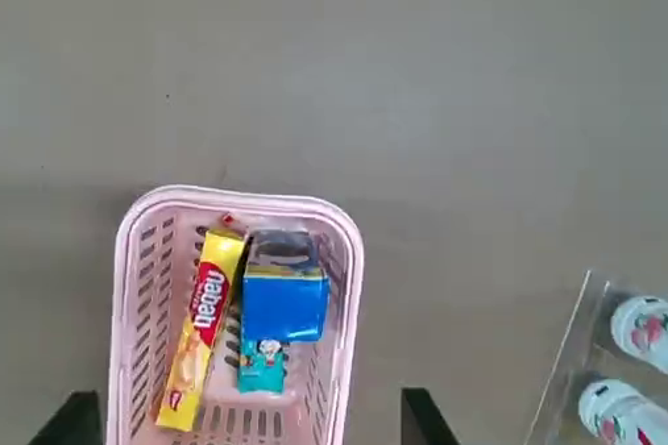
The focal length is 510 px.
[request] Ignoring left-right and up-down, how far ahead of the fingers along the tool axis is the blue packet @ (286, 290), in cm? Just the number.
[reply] 23.3
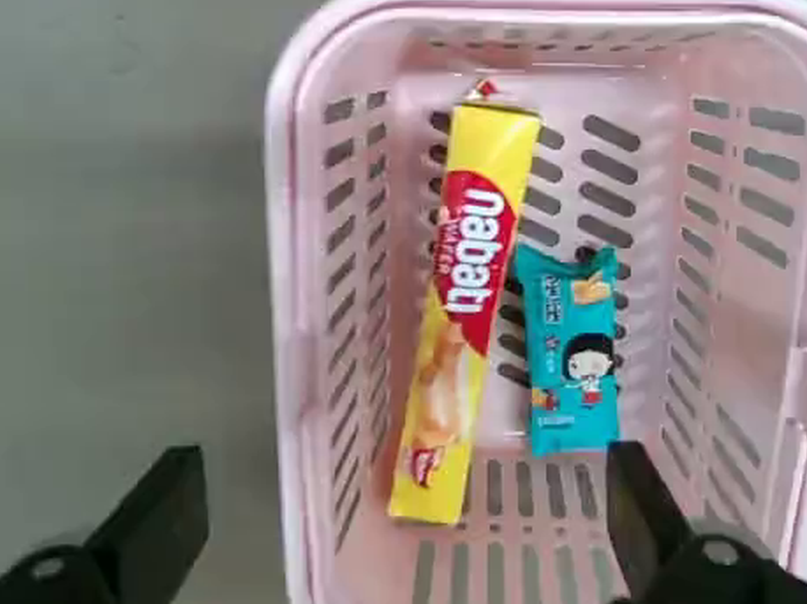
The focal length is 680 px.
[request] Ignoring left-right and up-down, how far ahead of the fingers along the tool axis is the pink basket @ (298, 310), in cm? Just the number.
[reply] 8.5
